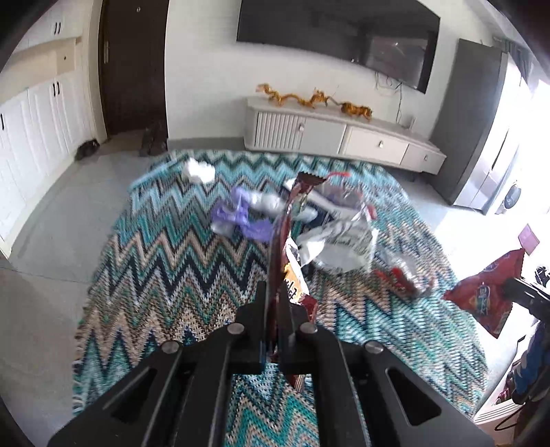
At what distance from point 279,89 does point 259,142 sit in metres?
0.44

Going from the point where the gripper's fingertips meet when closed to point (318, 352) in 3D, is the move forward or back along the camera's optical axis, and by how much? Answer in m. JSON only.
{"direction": "back", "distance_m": 0.065}

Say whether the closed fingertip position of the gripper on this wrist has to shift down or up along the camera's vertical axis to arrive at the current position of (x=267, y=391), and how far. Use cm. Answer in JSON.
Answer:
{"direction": "down", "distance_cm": 11.8}

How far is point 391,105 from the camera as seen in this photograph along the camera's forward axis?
1340 mm

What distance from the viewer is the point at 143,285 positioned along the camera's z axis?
215 mm

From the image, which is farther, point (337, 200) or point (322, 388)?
point (337, 200)

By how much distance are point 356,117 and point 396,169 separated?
30.70 inches

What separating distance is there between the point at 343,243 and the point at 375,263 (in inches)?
2.88

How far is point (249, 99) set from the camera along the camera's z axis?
3.787 ft

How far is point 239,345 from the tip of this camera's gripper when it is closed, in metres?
0.06

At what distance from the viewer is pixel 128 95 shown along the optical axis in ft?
4.64

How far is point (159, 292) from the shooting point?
215 millimetres

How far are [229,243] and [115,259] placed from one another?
0.17 meters

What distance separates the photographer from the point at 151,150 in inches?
53.20

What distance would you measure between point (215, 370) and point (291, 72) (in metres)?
1.54

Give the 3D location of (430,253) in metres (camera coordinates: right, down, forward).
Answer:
(0.297, 0.041, 0.314)

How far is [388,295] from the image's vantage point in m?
0.25

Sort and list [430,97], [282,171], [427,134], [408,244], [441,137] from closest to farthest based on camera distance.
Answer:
[408,244], [282,171], [430,97], [441,137], [427,134]

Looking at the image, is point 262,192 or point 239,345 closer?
point 239,345

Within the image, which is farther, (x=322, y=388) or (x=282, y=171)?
(x=282, y=171)

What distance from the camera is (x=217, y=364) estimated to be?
0.06 meters

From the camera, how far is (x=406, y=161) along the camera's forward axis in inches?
57.02

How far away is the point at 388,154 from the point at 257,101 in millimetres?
1056

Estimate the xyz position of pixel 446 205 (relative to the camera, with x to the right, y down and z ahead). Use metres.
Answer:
(1.638, -0.246, 1.473)

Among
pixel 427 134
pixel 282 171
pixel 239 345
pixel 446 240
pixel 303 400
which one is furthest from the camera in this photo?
pixel 427 134

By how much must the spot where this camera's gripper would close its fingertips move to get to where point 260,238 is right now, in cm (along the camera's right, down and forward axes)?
(-1.5, -2.6, 14.2)

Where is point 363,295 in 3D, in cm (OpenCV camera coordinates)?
(11.9, 8.3, 24.7)
